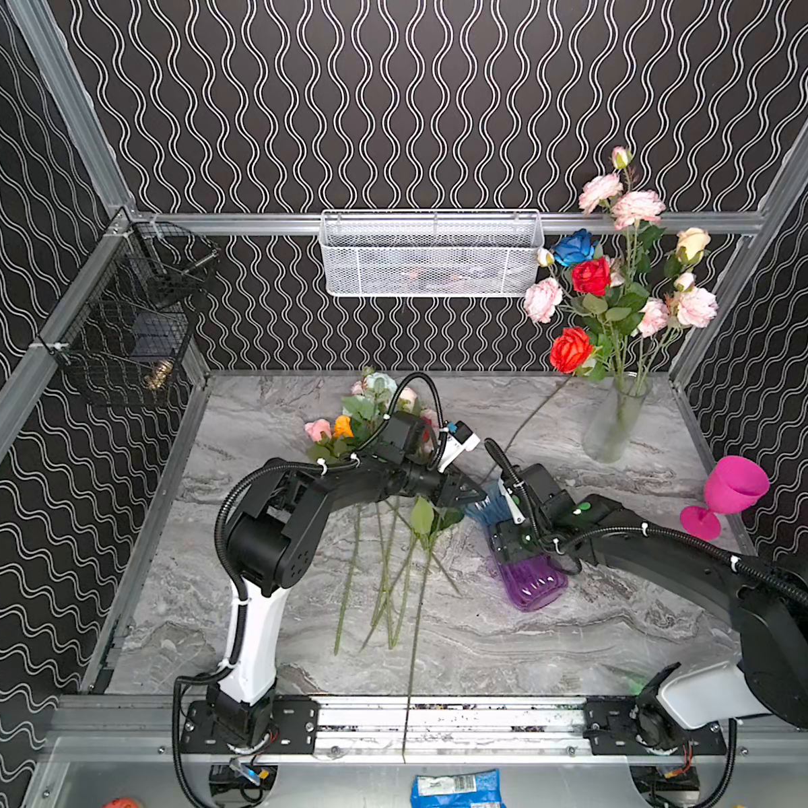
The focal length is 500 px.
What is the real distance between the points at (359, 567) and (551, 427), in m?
0.53
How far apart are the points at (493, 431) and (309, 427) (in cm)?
40.2
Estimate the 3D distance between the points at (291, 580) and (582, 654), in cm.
53.6
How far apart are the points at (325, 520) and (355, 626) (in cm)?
36.2
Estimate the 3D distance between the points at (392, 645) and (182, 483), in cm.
54.6
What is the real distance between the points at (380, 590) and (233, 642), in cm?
32.0
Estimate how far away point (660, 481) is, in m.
1.04
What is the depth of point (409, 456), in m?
0.84
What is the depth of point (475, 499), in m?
0.91
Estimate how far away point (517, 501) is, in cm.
70.6
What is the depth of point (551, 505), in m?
0.68
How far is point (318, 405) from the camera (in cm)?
116.5
